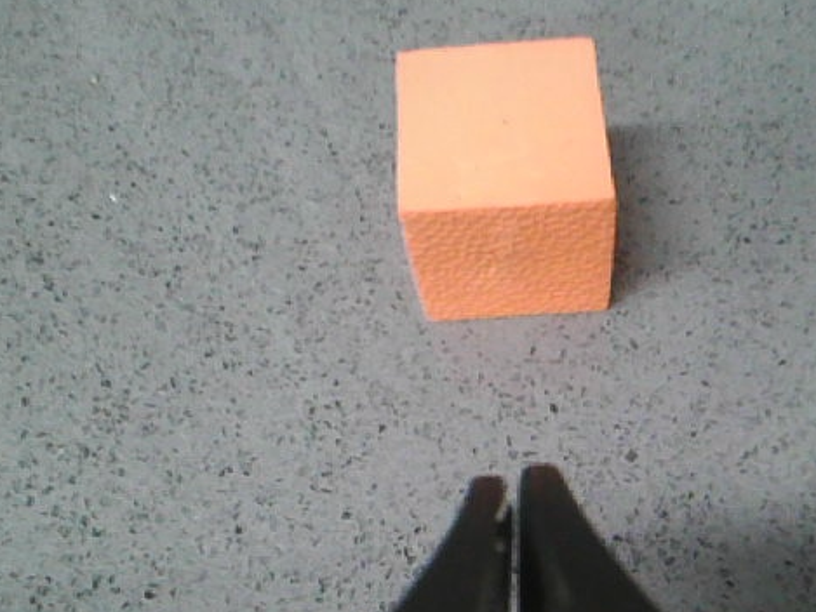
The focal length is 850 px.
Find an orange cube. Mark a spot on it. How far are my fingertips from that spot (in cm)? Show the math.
Where the fingertips would meet: at (532, 538), depth ≈ 11.7 cm
Orange cube: at (507, 200), depth ≈ 22.6 cm
Ahead = object depth - fingertip depth = 22.6 - 11.7 = 10.9 cm
Right of the fingertips ≈ -0.4 cm
Down from the fingertips ≈ -5.9 cm
Total distance = √(ahead² + right² + down²) = √(10.9² + (-0.4)² + (-5.9)²) = 12.4 cm
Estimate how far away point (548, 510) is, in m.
0.099
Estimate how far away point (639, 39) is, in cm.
34.3
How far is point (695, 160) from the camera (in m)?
0.308
